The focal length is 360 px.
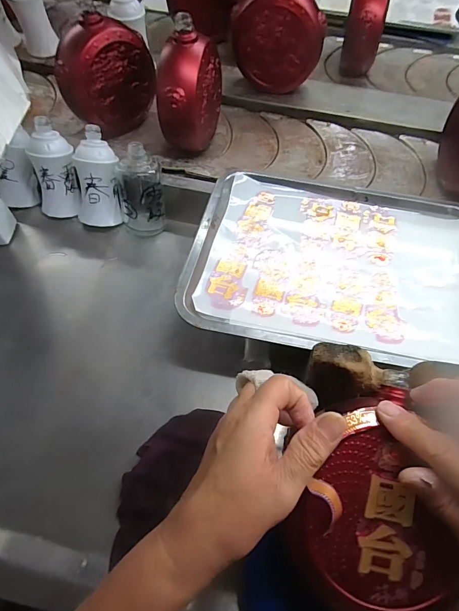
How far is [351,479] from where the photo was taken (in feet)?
0.74

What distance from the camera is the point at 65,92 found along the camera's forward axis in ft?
1.76

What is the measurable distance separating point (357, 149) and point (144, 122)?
0.35 meters

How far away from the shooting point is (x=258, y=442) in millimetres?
216

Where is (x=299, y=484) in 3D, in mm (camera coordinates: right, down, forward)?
(40, 101, 200)

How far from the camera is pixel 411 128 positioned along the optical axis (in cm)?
59.3

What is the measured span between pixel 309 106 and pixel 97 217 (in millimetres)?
396

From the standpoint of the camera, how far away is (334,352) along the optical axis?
0.27 m

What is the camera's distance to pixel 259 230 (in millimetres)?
458

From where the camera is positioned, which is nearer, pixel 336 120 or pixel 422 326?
pixel 422 326

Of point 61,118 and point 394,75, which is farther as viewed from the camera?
point 394,75

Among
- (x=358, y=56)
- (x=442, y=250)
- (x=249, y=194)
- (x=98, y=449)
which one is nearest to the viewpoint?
(x=98, y=449)

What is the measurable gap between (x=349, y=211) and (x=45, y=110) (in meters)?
0.54

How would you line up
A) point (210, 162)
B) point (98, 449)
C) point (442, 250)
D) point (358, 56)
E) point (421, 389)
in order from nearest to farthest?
point (421, 389)
point (98, 449)
point (442, 250)
point (210, 162)
point (358, 56)

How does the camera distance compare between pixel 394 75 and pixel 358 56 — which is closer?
pixel 358 56

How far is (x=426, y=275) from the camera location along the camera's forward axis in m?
0.41

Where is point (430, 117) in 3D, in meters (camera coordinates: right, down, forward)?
(0.329, -0.306, 0.588)

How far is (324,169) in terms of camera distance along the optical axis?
56.0 centimetres

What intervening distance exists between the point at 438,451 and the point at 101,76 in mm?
586

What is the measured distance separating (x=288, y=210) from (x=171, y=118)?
0.20 metres

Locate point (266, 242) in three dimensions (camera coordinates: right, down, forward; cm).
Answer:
(4.7, -7.6, 44.6)

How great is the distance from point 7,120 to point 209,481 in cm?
38.5

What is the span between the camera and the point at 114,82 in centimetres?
53.7
